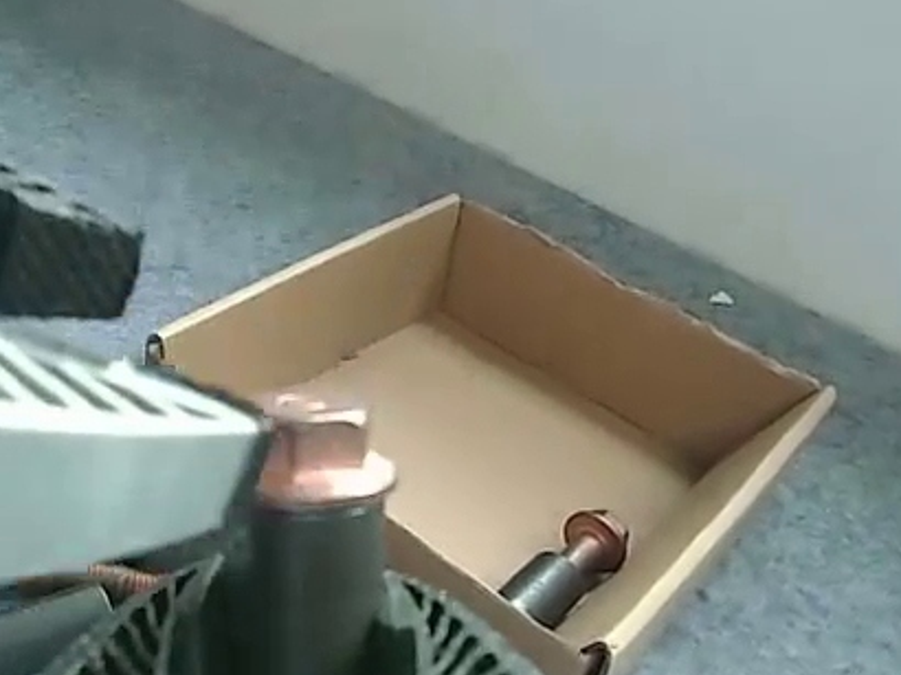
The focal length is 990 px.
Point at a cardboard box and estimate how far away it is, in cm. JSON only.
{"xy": [537, 390], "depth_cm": 37.2}
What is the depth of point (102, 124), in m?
0.497
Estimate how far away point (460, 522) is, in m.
0.312
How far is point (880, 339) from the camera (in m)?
0.445
